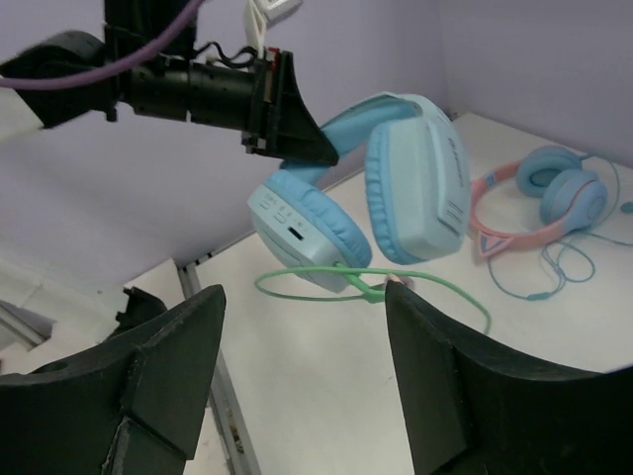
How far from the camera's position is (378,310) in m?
0.567

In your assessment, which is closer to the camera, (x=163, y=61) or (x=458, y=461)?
(x=458, y=461)

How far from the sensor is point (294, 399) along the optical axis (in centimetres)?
50.8

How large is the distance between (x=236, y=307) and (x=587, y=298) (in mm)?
508

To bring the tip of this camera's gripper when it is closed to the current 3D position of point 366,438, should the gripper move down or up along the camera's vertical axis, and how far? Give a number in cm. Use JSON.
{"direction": "down", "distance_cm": 20.7}

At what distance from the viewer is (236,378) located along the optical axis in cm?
56.0

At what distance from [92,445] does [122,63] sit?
1.070 ft

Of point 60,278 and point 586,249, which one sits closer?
point 60,278

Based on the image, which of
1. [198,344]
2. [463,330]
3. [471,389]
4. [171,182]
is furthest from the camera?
[171,182]

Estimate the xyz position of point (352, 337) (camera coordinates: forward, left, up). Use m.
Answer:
(0.548, -0.048, -0.136)

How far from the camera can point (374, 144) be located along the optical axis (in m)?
0.282

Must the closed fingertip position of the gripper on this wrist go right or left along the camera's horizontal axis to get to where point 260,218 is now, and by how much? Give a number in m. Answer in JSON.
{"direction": "left", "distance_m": 0.037}

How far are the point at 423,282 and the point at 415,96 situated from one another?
310 millimetres

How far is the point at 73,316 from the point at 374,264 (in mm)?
423

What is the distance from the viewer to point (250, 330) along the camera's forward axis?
61.9 centimetres

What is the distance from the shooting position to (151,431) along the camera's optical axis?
0.276 feet

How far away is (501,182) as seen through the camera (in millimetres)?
664

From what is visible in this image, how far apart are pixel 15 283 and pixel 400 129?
43.9cm

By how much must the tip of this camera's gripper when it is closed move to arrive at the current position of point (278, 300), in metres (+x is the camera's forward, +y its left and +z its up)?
(0.496, 0.061, -0.079)

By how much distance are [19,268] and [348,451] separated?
420 millimetres

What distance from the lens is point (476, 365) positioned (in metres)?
0.070

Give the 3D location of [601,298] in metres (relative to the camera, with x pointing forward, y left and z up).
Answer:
(0.472, -0.346, -0.071)

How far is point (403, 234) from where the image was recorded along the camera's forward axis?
260mm

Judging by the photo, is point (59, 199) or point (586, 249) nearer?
point (586, 249)

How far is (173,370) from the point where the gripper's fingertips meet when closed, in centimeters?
6.2

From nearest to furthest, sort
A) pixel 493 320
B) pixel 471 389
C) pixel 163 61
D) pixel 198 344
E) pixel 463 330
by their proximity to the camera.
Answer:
pixel 471 389
pixel 463 330
pixel 198 344
pixel 163 61
pixel 493 320

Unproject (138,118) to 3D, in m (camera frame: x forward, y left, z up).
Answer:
(0.670, 0.310, 0.211)
